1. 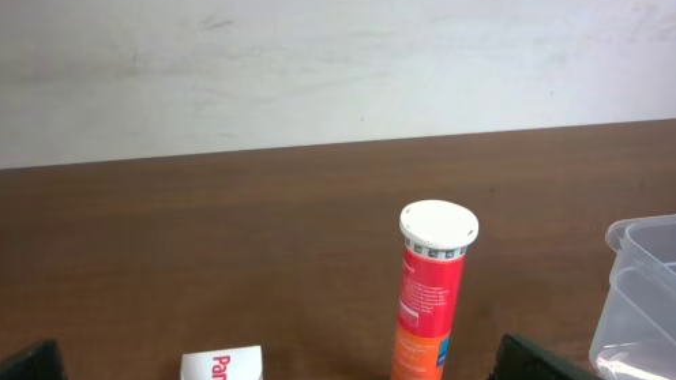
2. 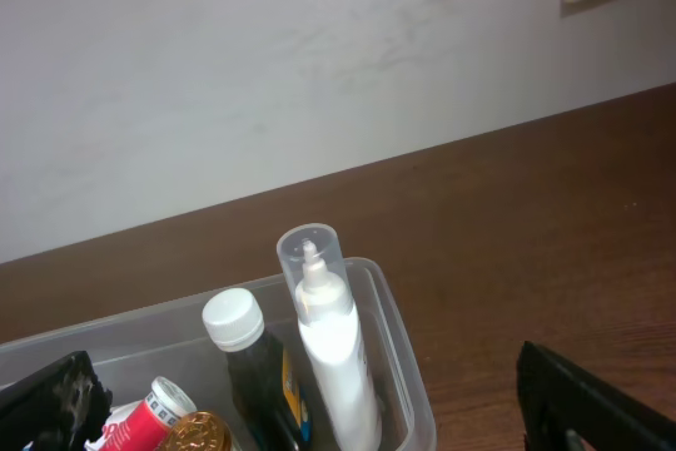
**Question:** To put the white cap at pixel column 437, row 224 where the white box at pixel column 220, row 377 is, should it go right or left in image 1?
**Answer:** left

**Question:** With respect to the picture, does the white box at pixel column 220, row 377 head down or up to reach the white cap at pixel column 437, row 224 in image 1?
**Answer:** up

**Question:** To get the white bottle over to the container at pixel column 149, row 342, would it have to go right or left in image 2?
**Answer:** left

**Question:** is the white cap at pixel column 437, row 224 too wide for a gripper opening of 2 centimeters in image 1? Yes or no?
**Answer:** yes

